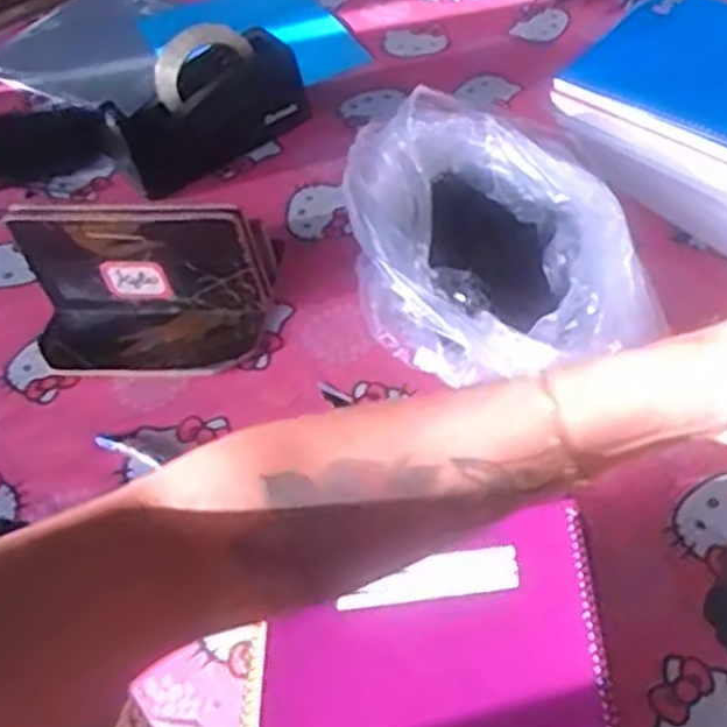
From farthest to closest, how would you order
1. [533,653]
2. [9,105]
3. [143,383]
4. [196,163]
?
1. [9,105]
2. [196,163]
3. [143,383]
4. [533,653]

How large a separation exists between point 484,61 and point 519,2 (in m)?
0.12

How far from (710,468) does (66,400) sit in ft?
1.74

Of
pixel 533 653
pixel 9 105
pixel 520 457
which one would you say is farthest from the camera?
pixel 9 105

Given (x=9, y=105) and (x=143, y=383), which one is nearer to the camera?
(x=143, y=383)

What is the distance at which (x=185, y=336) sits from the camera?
847mm

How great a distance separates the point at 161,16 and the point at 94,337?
0.53 meters

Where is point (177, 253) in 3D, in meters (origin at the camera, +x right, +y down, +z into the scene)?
(-0.155, -0.096, 0.808)

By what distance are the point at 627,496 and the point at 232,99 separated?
1.937 feet

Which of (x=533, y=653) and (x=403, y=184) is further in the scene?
(x=403, y=184)

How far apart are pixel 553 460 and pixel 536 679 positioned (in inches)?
8.88

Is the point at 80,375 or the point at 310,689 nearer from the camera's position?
the point at 310,689

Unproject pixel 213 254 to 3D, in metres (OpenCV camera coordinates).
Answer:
(-0.123, -0.094, 0.797)

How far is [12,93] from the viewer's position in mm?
1171

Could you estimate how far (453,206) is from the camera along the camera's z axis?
2.742 ft

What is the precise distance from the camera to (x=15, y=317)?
90.8 cm

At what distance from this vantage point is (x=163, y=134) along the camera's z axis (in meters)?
0.98

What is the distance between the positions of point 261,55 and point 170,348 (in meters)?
0.34

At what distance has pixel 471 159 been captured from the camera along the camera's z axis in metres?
0.82

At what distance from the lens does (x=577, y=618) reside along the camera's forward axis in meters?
0.56

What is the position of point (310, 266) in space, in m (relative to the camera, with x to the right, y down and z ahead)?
(-0.049, -0.095, 0.894)

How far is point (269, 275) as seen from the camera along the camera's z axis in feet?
2.74

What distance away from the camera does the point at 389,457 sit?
1.224 ft
